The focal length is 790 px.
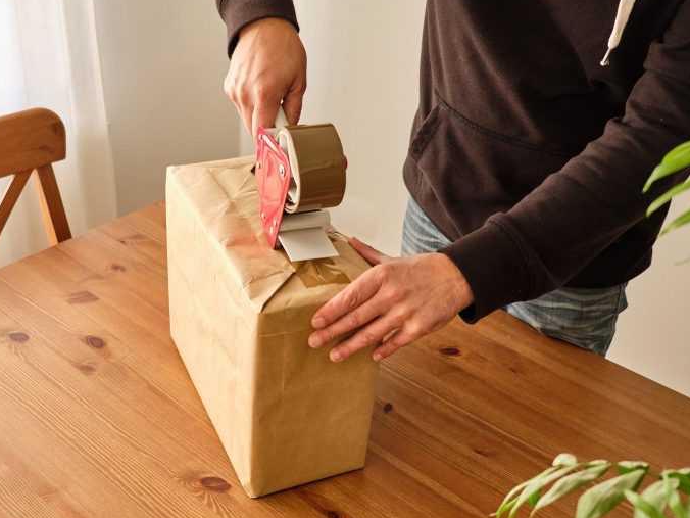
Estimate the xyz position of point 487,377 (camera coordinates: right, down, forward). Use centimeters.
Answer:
(19, 16, 107)

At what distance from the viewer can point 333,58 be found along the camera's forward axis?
2308 millimetres

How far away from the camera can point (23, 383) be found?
984 mm

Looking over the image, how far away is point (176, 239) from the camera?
100 centimetres

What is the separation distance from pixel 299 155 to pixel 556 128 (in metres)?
0.47

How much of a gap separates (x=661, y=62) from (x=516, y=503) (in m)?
0.70

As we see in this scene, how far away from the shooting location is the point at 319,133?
0.83 m

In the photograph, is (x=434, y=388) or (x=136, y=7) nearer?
(x=434, y=388)

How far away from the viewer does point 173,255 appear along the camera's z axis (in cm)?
103

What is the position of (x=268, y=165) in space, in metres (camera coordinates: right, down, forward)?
(-0.09, -0.11, 0.88)

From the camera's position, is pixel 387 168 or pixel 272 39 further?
pixel 387 168

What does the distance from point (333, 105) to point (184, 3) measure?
1.68ft

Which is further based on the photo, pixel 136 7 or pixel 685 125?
pixel 136 7

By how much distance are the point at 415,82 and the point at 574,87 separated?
1.10 m

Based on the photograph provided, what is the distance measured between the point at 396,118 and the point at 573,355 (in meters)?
1.25

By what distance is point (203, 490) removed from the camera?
2.84 feet

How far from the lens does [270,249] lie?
33.7 inches

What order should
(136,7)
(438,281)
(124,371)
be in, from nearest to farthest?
(438,281) < (124,371) < (136,7)

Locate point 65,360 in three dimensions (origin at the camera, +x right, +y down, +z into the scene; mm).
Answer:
(-368, 133, 1027)

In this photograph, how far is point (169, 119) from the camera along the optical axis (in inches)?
90.8

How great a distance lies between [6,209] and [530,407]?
35.6 inches

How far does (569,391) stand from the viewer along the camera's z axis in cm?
105

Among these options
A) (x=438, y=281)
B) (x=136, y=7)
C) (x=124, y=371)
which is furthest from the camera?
(x=136, y=7)
